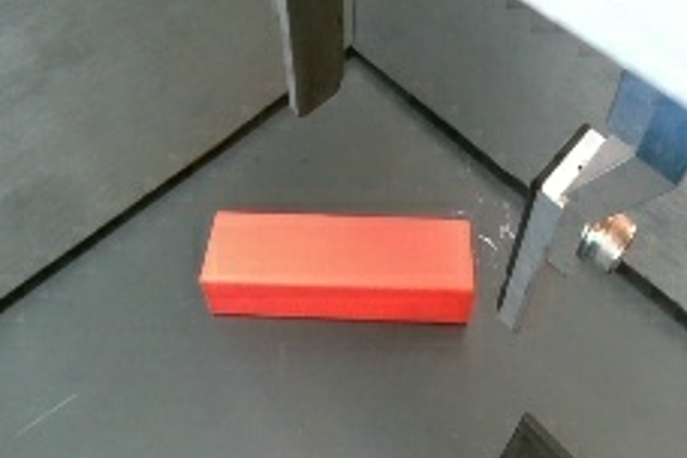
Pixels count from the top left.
wondering how long the block is
In inches, please.
5.9 in

